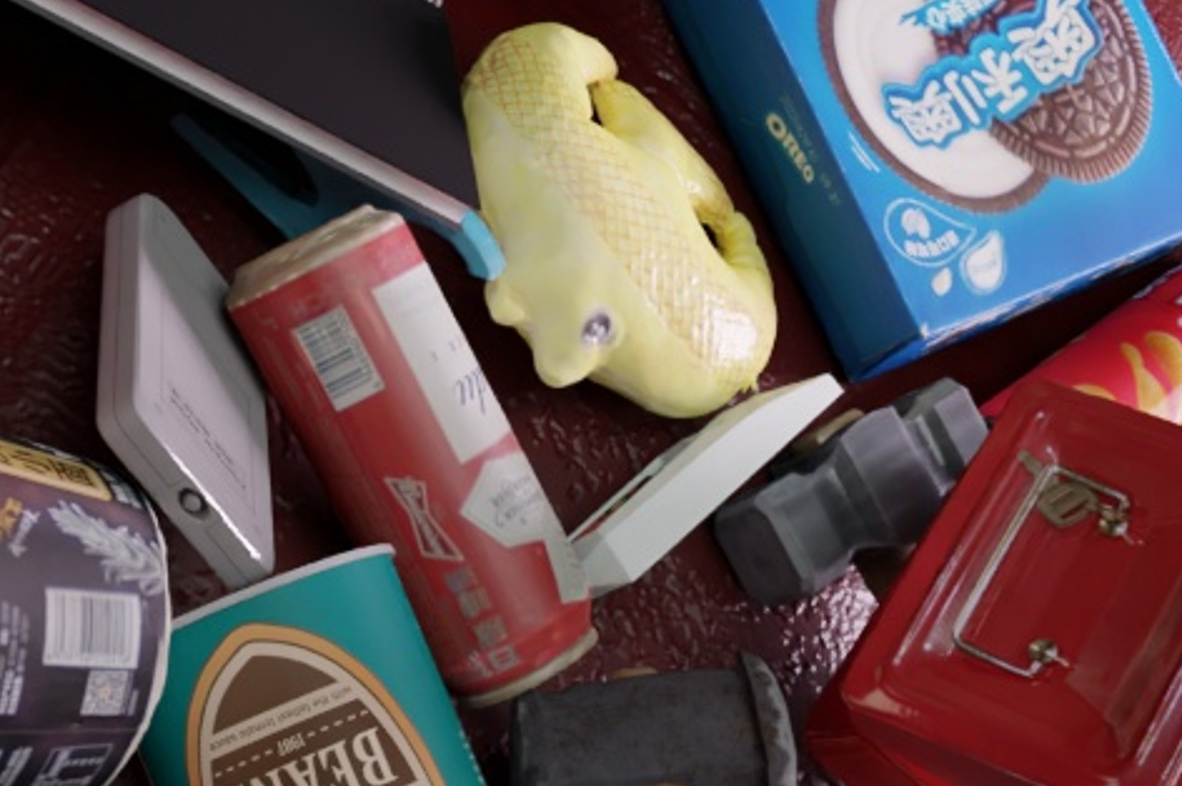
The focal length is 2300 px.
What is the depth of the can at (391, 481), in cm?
78.8
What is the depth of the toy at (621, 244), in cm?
88.6
